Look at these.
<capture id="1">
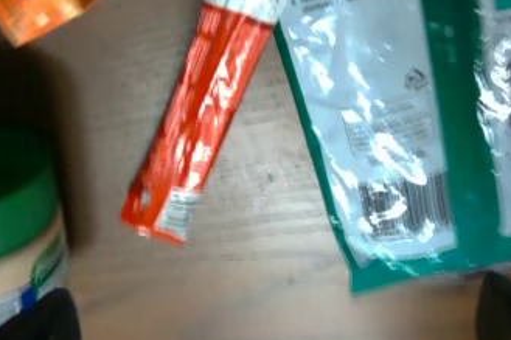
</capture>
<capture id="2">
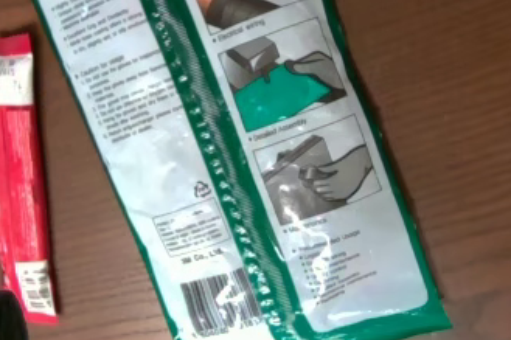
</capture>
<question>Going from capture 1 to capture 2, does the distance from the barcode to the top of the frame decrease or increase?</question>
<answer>increase</answer>
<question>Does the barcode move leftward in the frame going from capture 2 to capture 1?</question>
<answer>no</answer>
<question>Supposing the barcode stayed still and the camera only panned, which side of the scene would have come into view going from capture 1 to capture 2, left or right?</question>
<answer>right</answer>
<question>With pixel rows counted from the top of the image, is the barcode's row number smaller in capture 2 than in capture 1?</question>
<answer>no</answer>
